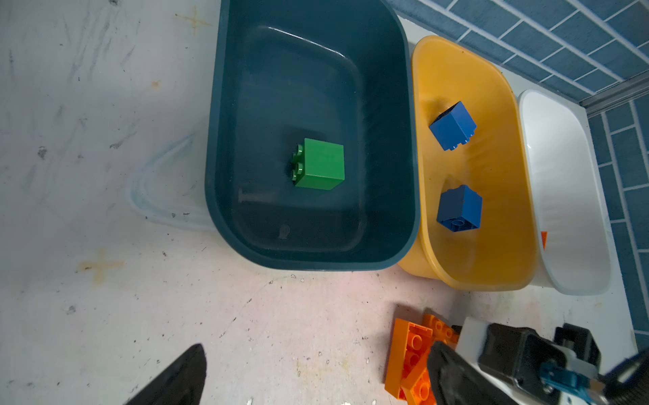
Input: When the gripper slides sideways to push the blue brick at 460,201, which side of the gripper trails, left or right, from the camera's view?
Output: Left
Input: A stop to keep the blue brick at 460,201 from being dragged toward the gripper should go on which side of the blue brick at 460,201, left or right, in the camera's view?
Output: Left
